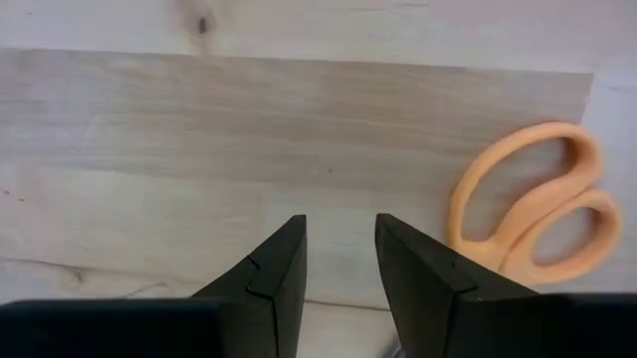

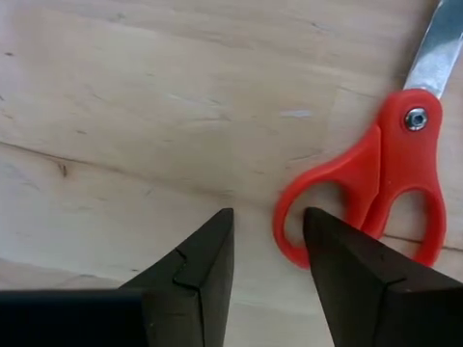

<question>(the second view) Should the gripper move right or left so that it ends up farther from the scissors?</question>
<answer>Left</answer>
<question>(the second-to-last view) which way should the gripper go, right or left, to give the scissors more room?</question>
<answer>Left</answer>
